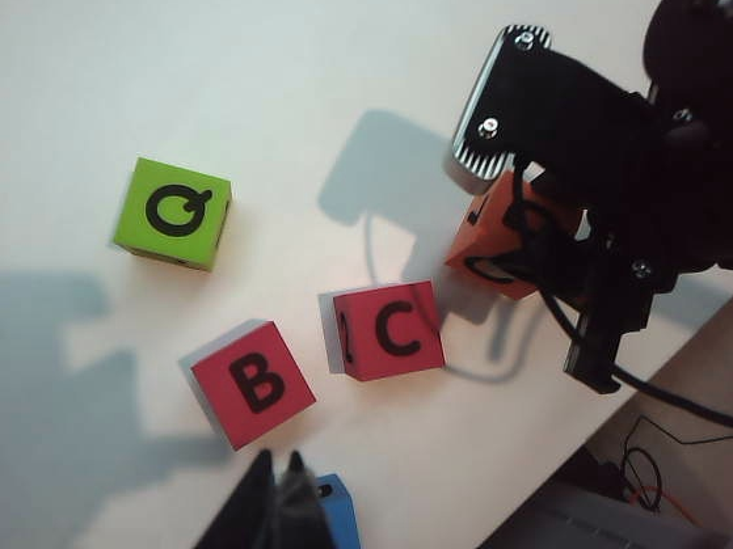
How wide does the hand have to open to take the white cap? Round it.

I can't tell, because I don't see any white cap.

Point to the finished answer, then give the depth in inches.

I don't see any finished answer in this image.

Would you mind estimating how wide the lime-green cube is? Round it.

2 inches

